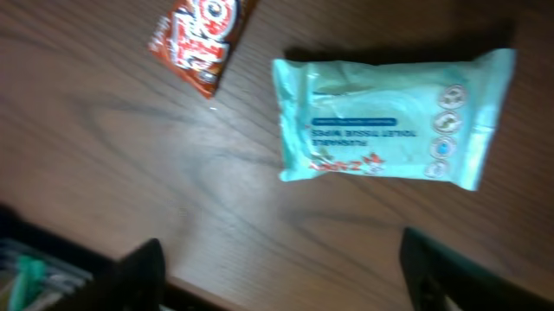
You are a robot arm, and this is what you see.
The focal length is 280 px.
Operator: If this photo were printed on thin paper and held up to a light, would the red snack packet seen at (x=196, y=34) look to the right or left of the mint packet seen at (x=385, y=120) when seen from the back?
Robot: right
Operator: If a scanner bar swept this photo starting at its right side, which would it pass over later, the red snack packet seen at (x=196, y=34) or the mint packet seen at (x=385, y=120)?
Robot: the red snack packet
